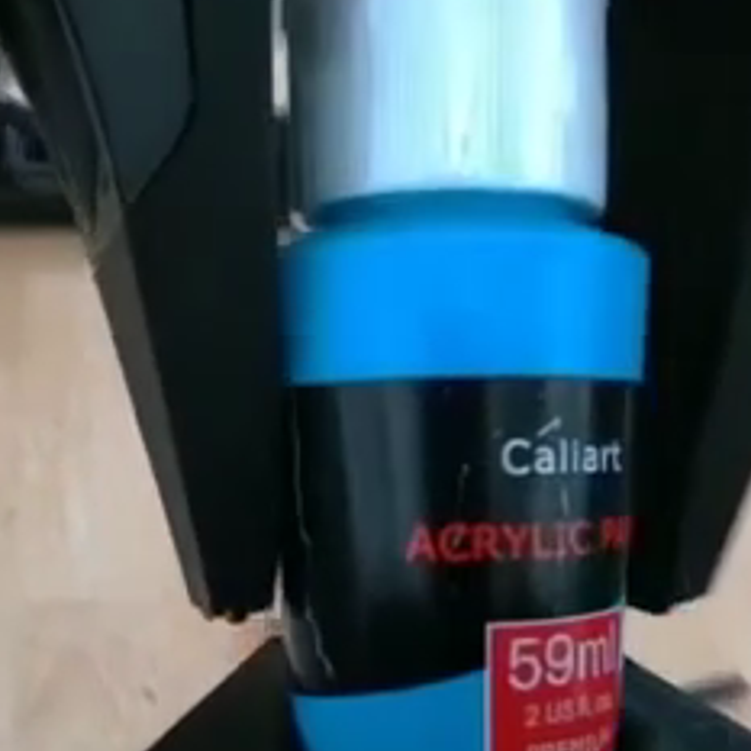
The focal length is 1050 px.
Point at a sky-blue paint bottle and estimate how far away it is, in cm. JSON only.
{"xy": [452, 449], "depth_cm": 7.7}
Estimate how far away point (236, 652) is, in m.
0.31
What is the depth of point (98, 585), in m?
0.32
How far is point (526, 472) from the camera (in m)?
0.08
